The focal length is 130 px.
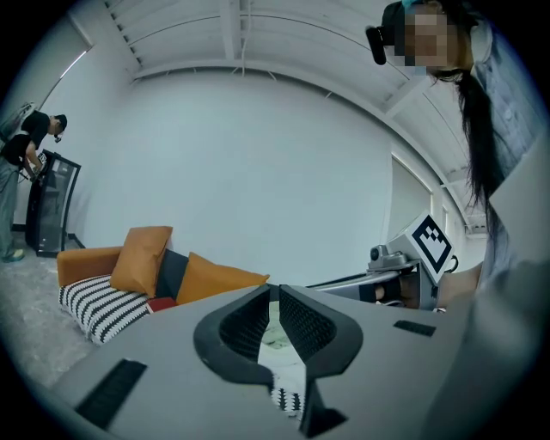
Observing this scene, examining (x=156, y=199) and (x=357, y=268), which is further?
(x=357, y=268)

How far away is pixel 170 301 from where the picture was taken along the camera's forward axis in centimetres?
58.5

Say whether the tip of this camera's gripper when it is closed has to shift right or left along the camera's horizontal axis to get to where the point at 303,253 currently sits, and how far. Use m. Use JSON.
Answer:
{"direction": "right", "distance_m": 0.210}

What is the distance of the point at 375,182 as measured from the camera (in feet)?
3.624

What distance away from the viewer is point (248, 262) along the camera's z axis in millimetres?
911

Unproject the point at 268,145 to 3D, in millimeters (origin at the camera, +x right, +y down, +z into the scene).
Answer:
(-55, -621, 982)

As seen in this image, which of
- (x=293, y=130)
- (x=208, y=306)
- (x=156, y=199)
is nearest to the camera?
(x=208, y=306)

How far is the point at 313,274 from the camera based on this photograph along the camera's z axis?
3.170ft

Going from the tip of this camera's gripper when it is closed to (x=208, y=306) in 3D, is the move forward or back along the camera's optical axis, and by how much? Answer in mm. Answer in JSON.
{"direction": "back", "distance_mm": 45}

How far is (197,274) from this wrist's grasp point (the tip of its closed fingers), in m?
0.769

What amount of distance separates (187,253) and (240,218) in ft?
1.599

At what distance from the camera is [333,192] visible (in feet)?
3.372

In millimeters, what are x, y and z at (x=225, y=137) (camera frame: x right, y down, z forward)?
(-419, -702, 950)

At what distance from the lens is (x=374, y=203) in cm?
108.7

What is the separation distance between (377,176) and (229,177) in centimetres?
144.2

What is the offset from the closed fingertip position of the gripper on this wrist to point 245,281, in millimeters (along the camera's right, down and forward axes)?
(-182, 300, 597)

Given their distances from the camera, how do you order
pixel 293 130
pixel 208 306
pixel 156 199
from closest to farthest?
1. pixel 208 306
2. pixel 156 199
3. pixel 293 130

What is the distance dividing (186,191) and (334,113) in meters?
1.654

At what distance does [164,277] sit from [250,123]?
4.623ft

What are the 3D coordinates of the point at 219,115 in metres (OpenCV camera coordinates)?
(-0.517, -0.980, 0.958)

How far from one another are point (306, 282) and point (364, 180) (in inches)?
42.53

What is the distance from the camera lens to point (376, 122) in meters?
1.205

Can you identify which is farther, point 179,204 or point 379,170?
point 379,170

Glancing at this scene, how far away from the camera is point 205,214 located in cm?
89.4

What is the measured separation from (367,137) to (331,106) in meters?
0.534

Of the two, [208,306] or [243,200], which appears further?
[243,200]

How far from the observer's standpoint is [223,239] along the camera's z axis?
0.897 meters
